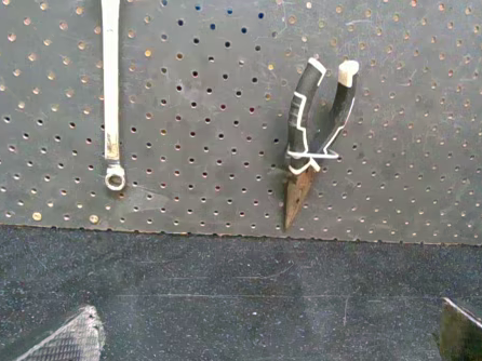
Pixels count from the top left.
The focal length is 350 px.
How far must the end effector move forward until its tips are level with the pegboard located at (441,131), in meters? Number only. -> 0.279
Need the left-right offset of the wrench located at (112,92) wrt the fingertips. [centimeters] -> left 13.9
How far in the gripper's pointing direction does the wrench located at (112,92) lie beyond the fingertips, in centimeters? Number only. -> 22.5
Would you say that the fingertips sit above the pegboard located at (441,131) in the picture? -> no
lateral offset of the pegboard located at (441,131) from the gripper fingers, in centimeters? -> right 16.3
